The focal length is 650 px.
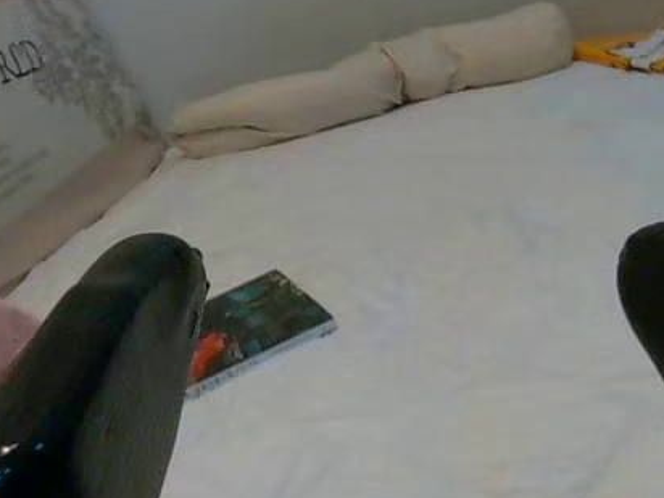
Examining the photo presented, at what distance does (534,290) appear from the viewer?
1.790 ft

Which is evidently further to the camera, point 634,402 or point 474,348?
point 474,348

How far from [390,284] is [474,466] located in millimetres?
253

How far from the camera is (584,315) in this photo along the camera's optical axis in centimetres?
49.4

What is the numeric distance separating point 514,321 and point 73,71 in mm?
1118

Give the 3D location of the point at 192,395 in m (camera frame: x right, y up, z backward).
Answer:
(-0.111, -0.117, -0.537)

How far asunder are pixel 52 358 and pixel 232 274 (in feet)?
2.25

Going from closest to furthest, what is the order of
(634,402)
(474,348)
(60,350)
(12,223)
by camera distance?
1. (60,350)
2. (634,402)
3. (474,348)
4. (12,223)

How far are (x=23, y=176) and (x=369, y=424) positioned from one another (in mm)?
855

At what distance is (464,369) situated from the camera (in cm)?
47.3

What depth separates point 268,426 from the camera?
18.73 inches

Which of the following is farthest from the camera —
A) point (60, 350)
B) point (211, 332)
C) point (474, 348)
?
point (211, 332)

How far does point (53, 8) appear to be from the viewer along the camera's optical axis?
1.33m

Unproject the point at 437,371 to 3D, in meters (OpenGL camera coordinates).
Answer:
(0.077, -0.090, -0.482)

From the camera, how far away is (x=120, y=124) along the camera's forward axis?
1414mm

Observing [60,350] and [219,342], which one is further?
[219,342]

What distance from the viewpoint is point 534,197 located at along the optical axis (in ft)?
2.37

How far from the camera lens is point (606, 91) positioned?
3.349 feet

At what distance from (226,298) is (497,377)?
1.022ft

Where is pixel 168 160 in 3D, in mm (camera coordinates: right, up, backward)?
(-355, 193, -1442)

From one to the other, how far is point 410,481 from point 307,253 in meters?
0.38

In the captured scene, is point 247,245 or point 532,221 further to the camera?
point 247,245

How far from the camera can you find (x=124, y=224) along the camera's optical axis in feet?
3.48
